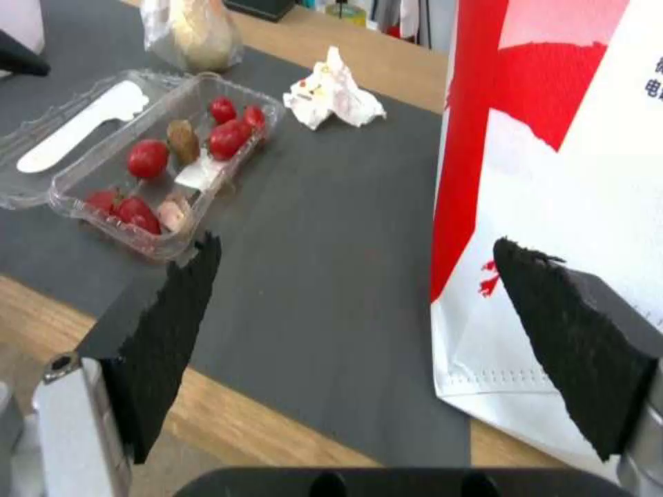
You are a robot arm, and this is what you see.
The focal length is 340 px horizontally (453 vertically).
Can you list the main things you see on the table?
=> Clear plastic container, small red fruits, white plastic utensil, crumpled tissue, red and white bag, knotted plastic bag.
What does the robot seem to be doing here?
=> It seems to be clearing food scraps and litter off a table, perhaps into the red and white bag.
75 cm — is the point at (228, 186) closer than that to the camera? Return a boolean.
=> true
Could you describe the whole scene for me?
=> A gripper with two dark, rough-edged fingers is held over a wooden table with a dark grey mat. On the left is an open clear plastic container with red fruits and a white utensil, and a crumpled tissue lies further back. A large red and white bag stands on the right.
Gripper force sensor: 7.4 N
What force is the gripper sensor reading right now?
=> The gripper force sensor is reading 7.4 N.
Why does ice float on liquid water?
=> Ice floats because water expands as it freezes, making ice less dense than the liquid.
